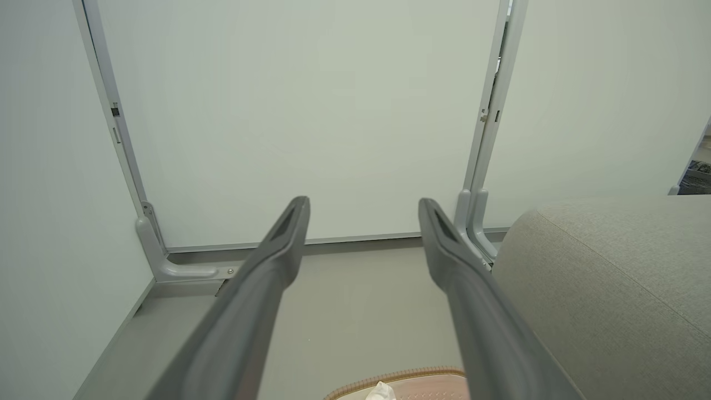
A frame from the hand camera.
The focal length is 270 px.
the seat near (611, 284) depth (from camera): 418 millimetres
the spot at pixel (223, 141) depth beyond the spot at pixel (86, 115): 230 millimetres
lens-to-spot at pixel (552, 204) distance: 616 millimetres
